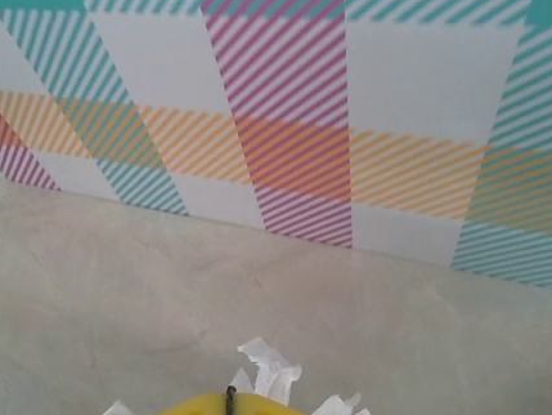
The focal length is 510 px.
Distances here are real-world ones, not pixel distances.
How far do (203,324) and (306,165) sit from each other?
7.12 inches

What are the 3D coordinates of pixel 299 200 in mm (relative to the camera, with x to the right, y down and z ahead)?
(20, -6, 452)

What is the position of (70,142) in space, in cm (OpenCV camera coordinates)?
(-20.5, -6.5, 48.8)

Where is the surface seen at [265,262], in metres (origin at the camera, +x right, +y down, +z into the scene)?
(-0.011, 0.054, 0.498)

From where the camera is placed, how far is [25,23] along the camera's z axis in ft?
1.193

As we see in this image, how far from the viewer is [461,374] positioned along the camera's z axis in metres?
0.416

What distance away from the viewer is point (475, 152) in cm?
34.4

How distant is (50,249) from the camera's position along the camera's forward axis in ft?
1.784

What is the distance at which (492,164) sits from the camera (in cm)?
34.9

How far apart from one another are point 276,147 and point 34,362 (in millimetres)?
319

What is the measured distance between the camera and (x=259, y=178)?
0.444m

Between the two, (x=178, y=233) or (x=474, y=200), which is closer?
(x=474, y=200)

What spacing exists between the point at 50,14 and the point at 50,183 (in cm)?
28.1

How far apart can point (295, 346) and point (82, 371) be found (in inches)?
8.01

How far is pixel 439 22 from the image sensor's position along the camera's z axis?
0.901 feet

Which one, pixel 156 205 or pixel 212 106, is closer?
pixel 212 106

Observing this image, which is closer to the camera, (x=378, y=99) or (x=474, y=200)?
(x=378, y=99)

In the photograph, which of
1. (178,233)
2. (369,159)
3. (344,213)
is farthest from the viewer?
(178,233)

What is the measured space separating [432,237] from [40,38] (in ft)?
1.156

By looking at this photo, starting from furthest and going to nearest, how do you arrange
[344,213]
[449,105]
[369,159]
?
[344,213] → [369,159] → [449,105]

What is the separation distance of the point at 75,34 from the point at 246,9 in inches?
5.51

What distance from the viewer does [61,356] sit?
1.542 feet

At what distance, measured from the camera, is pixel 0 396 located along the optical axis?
0.455 metres
